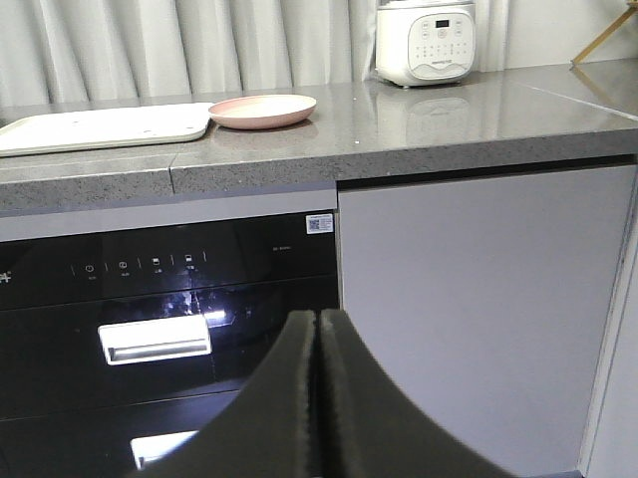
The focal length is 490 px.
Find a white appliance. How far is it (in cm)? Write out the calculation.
Location: (426, 37)
Endpoints: (376, 43), (475, 43)
Apparent size = 475 − 376 = 99 px
True size ≈ 22.2 cm
Depth = focal length × true size ÷ apparent size = 490 × 22.2 ÷ 99 = 109.9 cm
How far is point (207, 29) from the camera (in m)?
1.21
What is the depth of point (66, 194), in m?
0.67
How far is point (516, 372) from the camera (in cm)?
89.6
